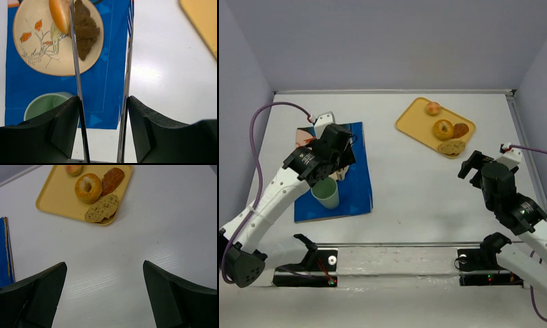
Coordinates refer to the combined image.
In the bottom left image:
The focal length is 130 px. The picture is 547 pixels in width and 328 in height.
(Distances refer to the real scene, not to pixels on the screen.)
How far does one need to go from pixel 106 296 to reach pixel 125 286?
0.176 feet

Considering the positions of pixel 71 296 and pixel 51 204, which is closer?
pixel 71 296

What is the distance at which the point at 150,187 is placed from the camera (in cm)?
37.2

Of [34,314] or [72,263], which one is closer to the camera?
[34,314]

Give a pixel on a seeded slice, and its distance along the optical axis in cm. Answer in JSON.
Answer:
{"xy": [102, 209], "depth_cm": 35.7}

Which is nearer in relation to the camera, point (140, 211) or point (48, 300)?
point (48, 300)

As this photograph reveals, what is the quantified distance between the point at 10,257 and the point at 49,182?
298 millimetres

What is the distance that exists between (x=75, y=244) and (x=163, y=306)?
0.333 m

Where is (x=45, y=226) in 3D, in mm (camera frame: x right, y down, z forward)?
(-212, -68, 441)

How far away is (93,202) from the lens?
40.2 cm

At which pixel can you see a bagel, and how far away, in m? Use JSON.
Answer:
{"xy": [88, 188], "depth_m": 0.398}

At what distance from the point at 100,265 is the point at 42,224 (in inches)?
9.99

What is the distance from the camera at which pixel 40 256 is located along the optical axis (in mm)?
414

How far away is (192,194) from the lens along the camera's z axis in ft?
1.097

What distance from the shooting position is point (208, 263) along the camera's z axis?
286mm

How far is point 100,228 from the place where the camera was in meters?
0.381

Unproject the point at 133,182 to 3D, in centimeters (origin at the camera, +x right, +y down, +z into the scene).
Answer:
(7.2, -19.1, 39.1)

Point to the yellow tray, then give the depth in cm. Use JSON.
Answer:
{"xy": [54, 198], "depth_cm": 46.1}

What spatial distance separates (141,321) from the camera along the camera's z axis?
292 mm

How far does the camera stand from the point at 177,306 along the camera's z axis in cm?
7.1
